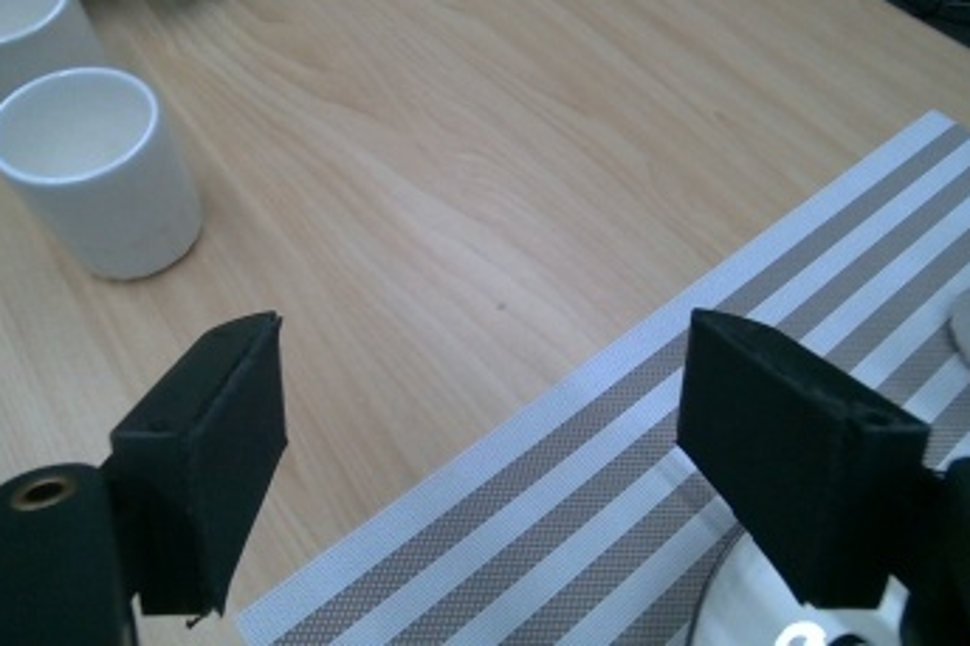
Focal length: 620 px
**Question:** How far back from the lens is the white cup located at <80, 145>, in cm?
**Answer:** That's 25.7 cm.

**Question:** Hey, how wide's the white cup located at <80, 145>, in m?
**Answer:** roughly 0.059 m

